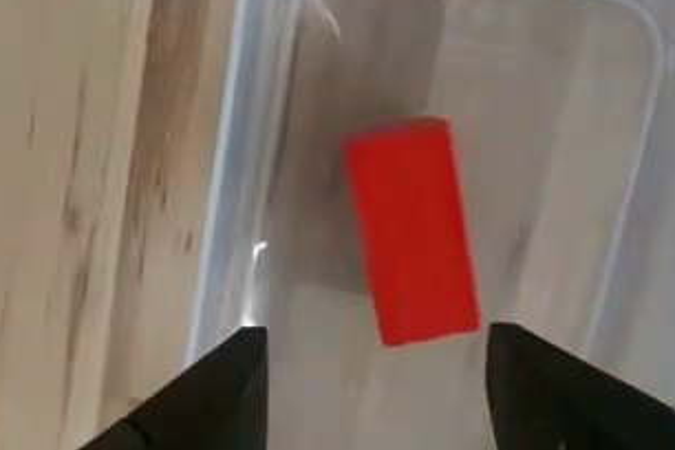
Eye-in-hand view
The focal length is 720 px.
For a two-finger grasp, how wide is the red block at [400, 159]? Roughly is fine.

3 cm.

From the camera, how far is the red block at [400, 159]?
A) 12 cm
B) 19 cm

B

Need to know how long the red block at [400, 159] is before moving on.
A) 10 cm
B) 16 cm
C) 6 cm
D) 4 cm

C

